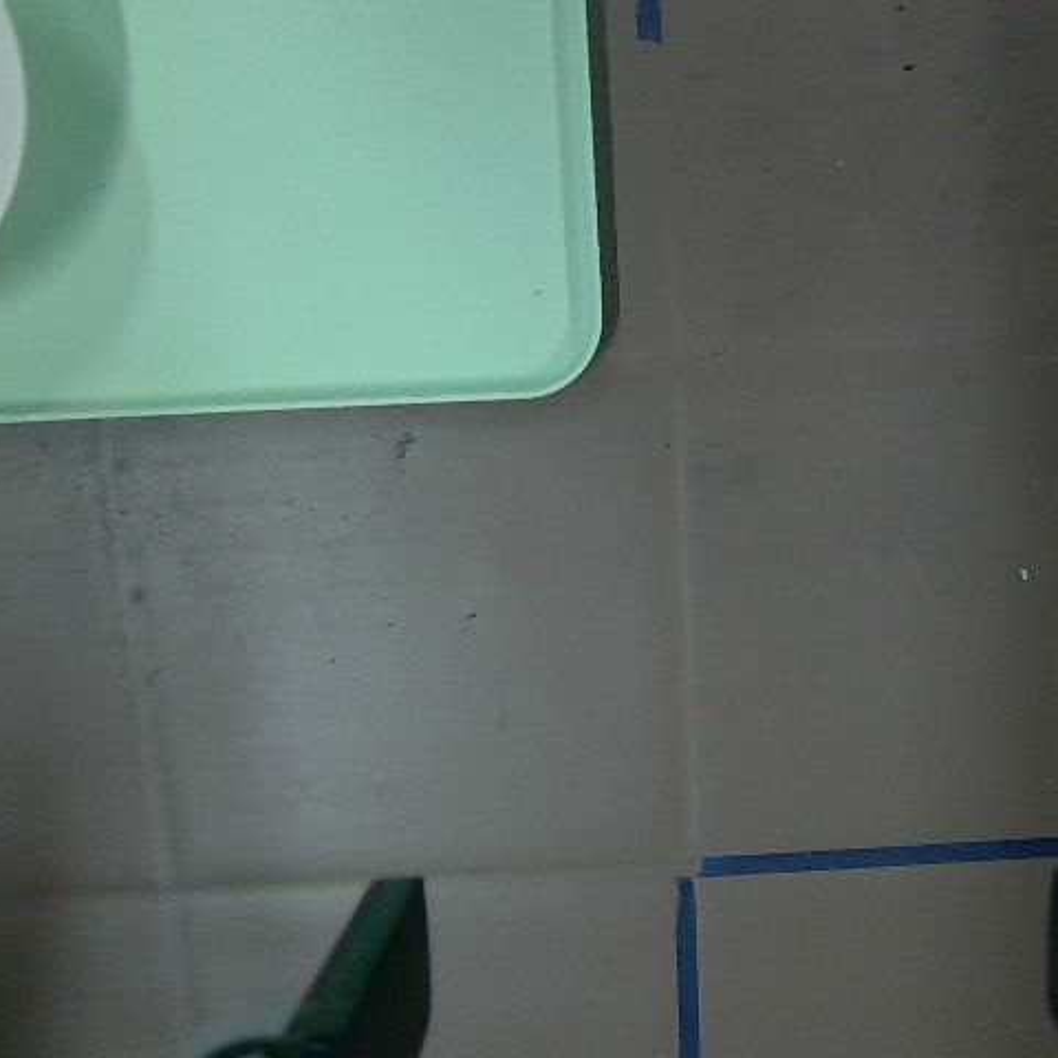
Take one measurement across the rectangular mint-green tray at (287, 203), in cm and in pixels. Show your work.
True size ≈ 24.4 cm
Opposite edges: (9, 211), (596, 211)
Apparent size = 596 - 9 = 587 px
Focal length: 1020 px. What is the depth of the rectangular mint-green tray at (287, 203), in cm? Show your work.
Depth = focal length * true size / apparent size = 1020 * 24.4 / 587 = 42.4 cm
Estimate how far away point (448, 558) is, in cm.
45.9
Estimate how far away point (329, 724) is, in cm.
47.1
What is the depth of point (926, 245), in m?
0.442
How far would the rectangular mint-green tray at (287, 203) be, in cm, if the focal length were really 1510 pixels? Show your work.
Depth = focal length * true size / apparent size = 1510 * 24.4 / 587 = 62.8 cm
